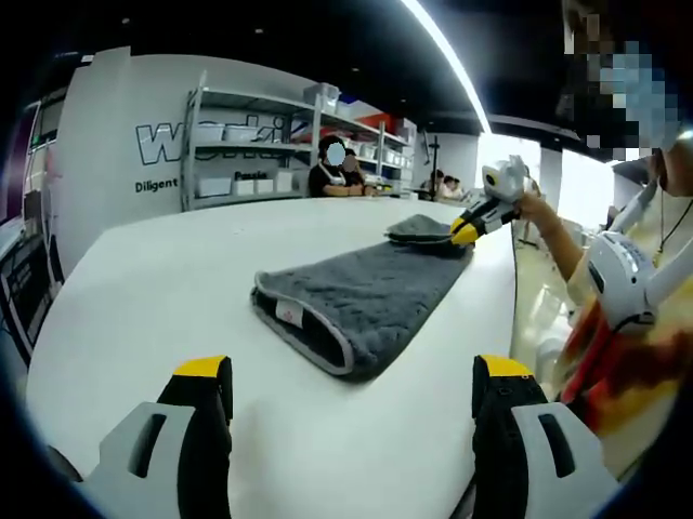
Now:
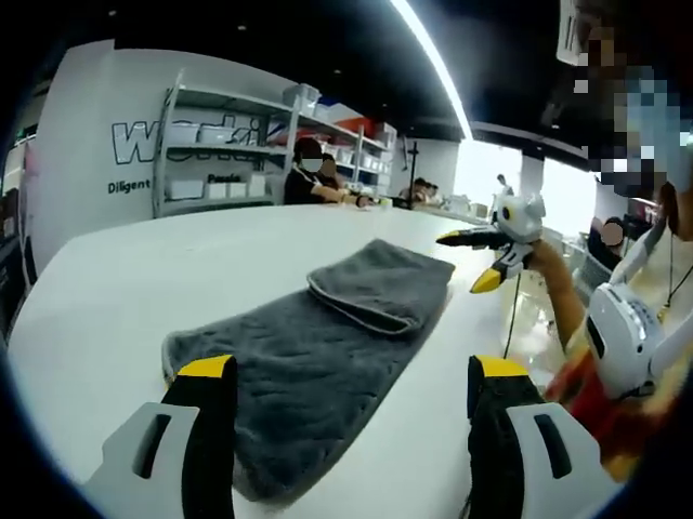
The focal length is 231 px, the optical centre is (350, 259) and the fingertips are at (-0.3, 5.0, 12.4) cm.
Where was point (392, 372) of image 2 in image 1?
[421, 313]
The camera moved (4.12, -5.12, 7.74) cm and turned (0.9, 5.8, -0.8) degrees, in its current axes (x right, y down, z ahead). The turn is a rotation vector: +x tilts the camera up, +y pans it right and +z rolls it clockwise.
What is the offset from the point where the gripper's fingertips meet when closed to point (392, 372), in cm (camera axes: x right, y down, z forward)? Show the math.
In image 1: (421, 313)
Lens distortion: too large to triangulate
Estimated depth ≈ 19.0 cm
Right of the camera ≈ 3.8 cm
Down from the camera ≈ 10.3 cm
From the fingertips = (right, down, depth) − fingertips = (3.8, 10.3, 19.0) − (-0.3, 5.0, 12.4) = (4.1, 5.3, 6.6) cm
Is that point where the fingertips would close? no
